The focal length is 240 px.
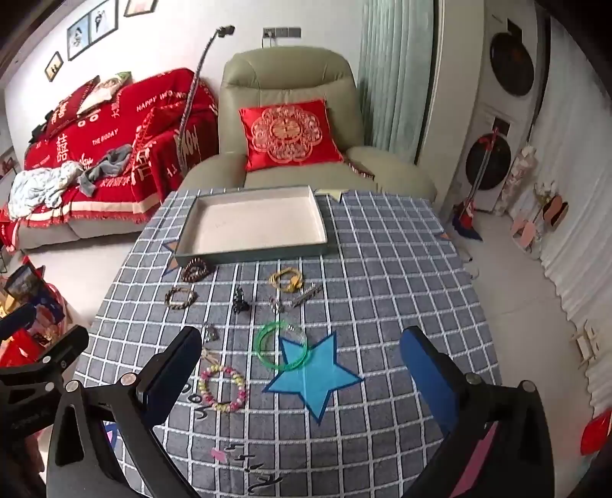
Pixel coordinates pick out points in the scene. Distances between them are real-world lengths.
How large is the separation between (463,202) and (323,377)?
165.9 centimetres

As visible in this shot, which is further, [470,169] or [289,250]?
[470,169]

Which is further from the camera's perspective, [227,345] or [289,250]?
[289,250]

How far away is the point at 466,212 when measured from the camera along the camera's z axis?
1.224 m

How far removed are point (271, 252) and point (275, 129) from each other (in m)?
0.725

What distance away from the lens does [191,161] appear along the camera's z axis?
110.0 centimetres

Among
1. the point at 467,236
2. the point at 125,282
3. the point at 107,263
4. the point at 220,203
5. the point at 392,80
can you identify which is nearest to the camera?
the point at 125,282

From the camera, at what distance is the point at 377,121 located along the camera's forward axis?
1.118 meters

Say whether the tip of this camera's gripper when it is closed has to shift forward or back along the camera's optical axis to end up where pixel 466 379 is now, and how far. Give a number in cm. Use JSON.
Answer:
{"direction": "back", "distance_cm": 6.7}

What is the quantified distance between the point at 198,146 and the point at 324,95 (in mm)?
761

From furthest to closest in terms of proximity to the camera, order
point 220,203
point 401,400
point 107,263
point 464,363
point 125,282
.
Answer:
point 107,263 → point 220,203 → point 125,282 → point 464,363 → point 401,400

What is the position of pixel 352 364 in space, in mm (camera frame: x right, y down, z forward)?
(76, 150, 316)

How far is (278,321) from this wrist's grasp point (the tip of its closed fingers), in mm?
243

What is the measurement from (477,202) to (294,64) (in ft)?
5.405

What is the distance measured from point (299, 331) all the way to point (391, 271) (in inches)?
8.36

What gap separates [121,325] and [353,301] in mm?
436

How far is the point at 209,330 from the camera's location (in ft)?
1.143

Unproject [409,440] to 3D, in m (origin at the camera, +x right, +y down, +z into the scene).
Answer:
(0.151, 0.247, 0.229)

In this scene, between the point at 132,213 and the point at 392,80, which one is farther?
the point at 132,213

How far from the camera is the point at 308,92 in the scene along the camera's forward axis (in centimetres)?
98.5

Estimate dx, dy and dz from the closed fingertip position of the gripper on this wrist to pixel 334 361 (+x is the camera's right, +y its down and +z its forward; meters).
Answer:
(0.050, 0.109, 0.190)

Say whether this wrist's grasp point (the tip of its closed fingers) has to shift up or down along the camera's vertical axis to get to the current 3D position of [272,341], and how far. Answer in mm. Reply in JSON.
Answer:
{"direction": "down", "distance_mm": 84}

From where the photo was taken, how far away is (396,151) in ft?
3.299

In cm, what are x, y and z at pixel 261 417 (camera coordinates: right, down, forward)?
(-5.1, 20.9, 26.3)

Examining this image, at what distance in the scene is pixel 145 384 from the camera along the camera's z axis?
63 mm

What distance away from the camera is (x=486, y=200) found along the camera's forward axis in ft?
4.698

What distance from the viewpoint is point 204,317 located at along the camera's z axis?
0.364 meters
